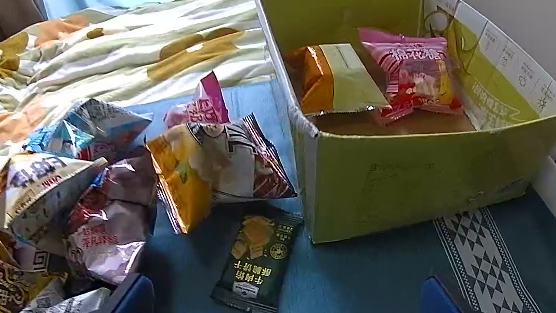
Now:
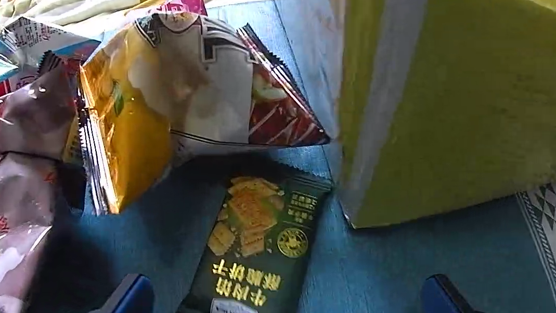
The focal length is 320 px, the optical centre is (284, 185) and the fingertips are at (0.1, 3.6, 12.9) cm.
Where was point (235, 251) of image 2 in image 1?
[246, 256]
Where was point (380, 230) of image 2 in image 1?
[331, 245]
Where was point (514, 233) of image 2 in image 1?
[430, 246]
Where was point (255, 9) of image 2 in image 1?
[257, 91]
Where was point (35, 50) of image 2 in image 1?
[104, 124]
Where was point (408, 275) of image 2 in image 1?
[348, 270]
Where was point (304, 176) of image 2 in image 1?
[286, 214]
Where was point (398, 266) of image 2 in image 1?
[342, 265]
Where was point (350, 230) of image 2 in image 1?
[312, 245]
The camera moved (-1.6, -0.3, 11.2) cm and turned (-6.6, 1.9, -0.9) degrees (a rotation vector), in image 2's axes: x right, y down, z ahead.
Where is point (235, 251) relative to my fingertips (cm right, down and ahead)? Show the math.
Same point in image 1: (246, 256)
Lens distortion: small
Without the rotation = (246, 256) rotated by (6.6, -1.9, 0.9) degrees = (235, 218)
Disparity in y = 218 − 251 = -33 px
Pixels from centre = 218 − 185 = 33 px
Depth = (focal length × move down − pixels from centre × move ahead) ÷ disparity = (320 × (-0.3) − 33 × 11.2) ÷ (-33) = (-96 − 369.6) ÷ (-33) = -465.6 ÷ (-33) = 14.1 cm
Right of the camera = (x − centre x) × depth ÷ focal length = (235 − 284) × 14.1 ÷ 320 = -2.2 cm
Down from the camera = (y − centre y) × depth ÷ focal length = (251 − 185) × 14.1 ÷ 320 = 2.9 cm
Offset = (right, down, depth) − fingertips = (-2.2, 2.9, 14.1) − (0.1, 3.6, 12.9) = (-2.3, -0.7, 1.2) cm
Between the fingers? maybe
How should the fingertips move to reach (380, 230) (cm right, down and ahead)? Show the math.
Same point in image 1: (331, 245)
Lens distortion: small
Without the rotation = (331, 245) rotated by (6.6, -1.9, 0.9) degrees = (319, 208)
Disparity in x = 319 − 380 = -61 px
Pixels from centre = 319 − 284 = 35 px
Depth = (focal length × move right − pixels from centre × move ahead) ÷ disparity = (320 × (-1.6) − 35 × 11.2) ÷ (-61) = (-512 − 392) ÷ (-61) = -904 ÷ (-61) = 14.8 cm
Right of the camera ≈ 4.6 cm
Down from the camera ≈ 2.2 cm
Offset = (right, down, depth) − fingertips = (4.6, 2.2, 14.8) − (0.1, 3.6, 12.9) = (4.5, -1.4, 1.9) cm
Between the fingers? no
